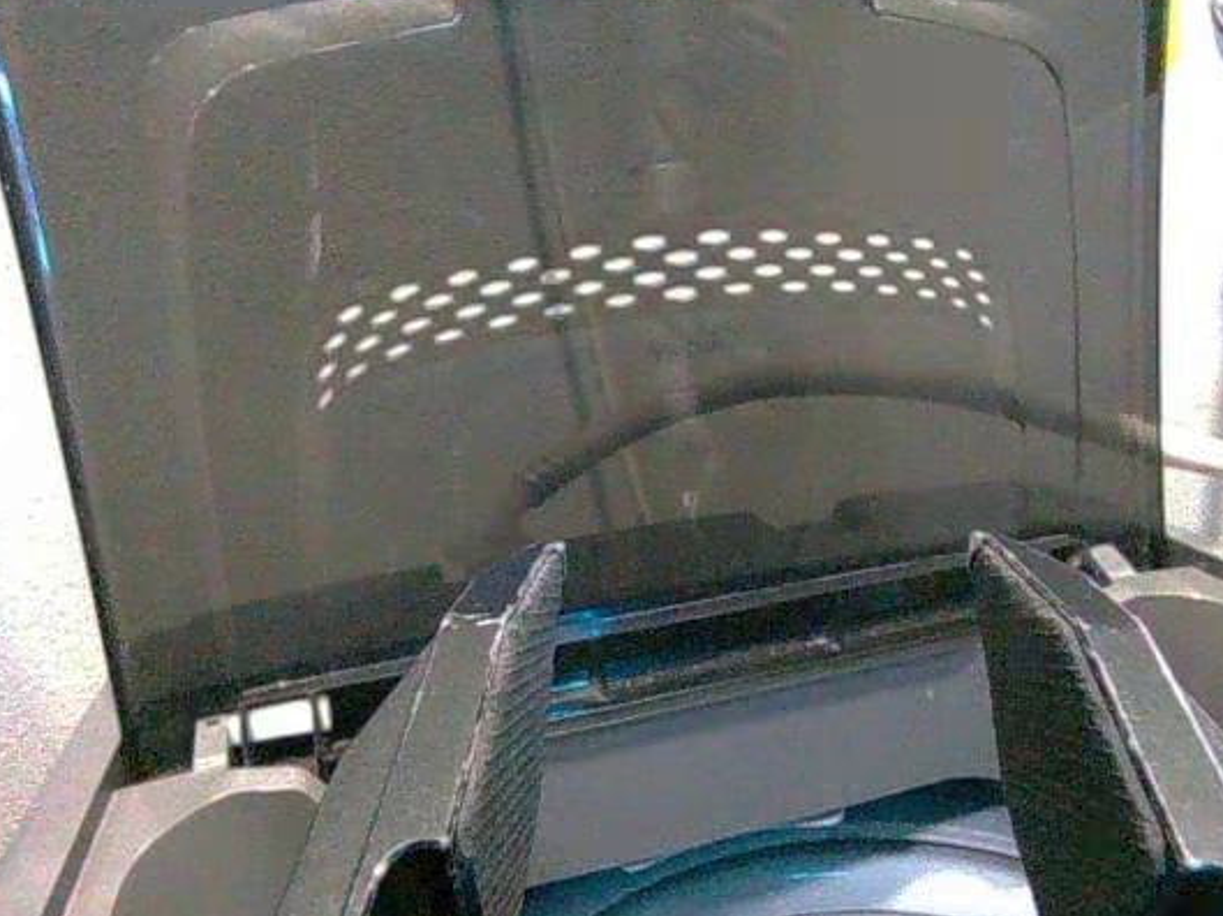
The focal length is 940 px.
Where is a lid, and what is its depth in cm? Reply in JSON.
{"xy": [701, 241], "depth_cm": 35.1}
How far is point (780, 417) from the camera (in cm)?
38.0
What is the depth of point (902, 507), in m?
0.40
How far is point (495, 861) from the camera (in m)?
0.08
